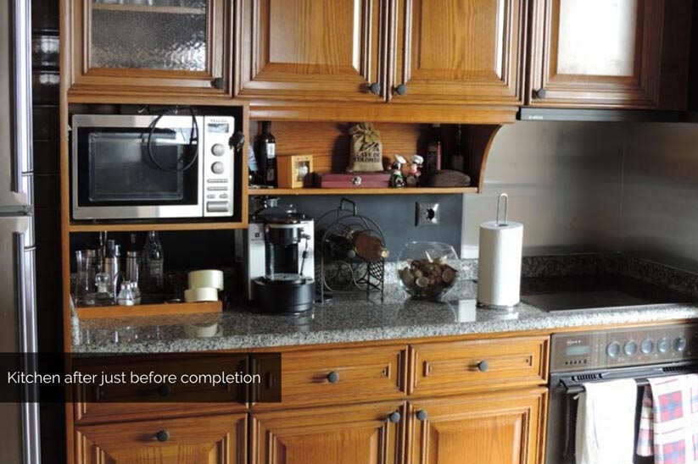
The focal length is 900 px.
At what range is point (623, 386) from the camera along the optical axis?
2.85m

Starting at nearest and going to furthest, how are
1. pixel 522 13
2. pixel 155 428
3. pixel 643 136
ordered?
pixel 155 428 < pixel 522 13 < pixel 643 136

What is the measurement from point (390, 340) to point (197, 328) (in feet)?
1.85

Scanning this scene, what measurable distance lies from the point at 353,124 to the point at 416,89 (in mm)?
353

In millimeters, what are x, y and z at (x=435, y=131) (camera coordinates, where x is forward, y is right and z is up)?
(3223, 312, 362)

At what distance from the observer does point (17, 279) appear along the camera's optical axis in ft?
7.07

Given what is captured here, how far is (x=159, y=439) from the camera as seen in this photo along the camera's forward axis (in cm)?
245

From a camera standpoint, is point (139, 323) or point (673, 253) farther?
point (673, 253)

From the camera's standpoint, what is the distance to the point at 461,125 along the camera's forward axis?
3.22 metres

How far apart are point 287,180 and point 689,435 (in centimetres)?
157

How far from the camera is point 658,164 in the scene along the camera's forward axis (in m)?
3.39

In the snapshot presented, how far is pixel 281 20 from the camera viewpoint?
2.68m

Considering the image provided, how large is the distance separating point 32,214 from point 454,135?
1.59m

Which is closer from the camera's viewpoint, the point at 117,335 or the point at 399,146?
the point at 117,335

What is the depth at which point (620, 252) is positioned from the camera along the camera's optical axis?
11.7ft

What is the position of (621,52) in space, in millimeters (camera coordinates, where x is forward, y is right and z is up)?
(3043, 927, 610)

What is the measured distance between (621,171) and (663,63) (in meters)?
0.57

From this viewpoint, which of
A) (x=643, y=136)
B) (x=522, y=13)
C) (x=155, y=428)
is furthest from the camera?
(x=643, y=136)

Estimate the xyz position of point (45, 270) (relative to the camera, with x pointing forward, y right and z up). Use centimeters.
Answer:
(244, -83, -10)

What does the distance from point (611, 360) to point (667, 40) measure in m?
1.13

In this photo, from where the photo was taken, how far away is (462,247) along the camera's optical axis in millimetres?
3337

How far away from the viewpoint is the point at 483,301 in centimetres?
293

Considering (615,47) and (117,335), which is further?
(615,47)
